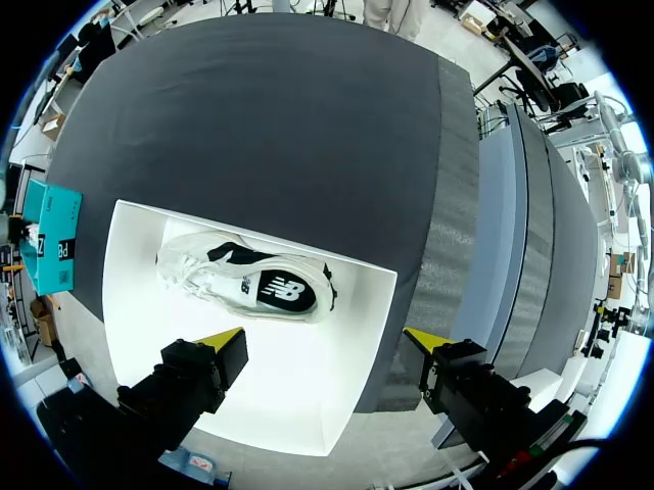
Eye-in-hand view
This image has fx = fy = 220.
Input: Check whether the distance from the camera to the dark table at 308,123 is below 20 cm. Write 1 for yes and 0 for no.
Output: 0
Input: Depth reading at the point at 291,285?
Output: About 30.6 cm
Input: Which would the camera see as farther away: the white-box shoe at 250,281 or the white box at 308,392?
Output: The white box
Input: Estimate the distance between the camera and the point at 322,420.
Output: About 30.2 cm
